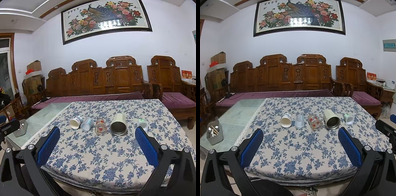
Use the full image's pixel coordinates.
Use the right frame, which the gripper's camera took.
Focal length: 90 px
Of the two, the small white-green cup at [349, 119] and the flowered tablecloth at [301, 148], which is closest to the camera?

The flowered tablecloth.

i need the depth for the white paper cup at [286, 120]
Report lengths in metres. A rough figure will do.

0.55 m.

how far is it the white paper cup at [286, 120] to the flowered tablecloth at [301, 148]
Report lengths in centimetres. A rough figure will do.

20 cm.

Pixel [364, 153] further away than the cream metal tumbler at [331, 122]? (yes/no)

No.

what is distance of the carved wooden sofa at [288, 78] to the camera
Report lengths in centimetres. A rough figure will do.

163 cm.

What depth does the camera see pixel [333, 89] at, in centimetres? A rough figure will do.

143 cm.

